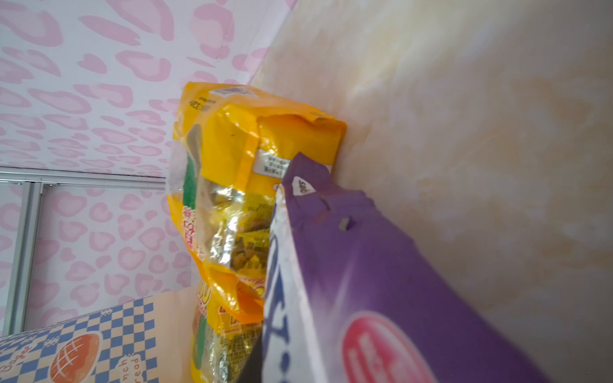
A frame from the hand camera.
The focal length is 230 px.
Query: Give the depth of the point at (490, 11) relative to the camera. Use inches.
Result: ~3.3 inches
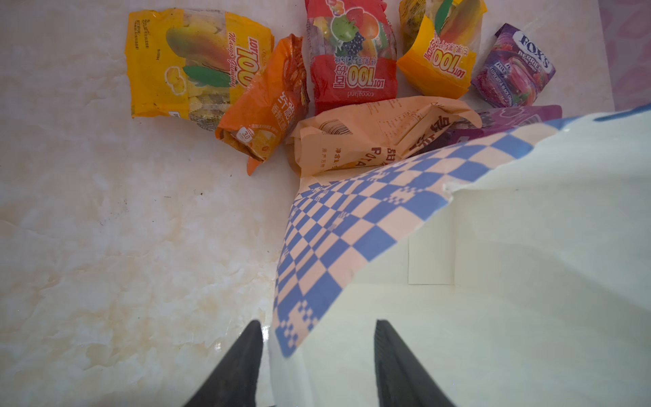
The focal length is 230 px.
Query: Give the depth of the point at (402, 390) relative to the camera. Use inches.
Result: ~2.6 inches
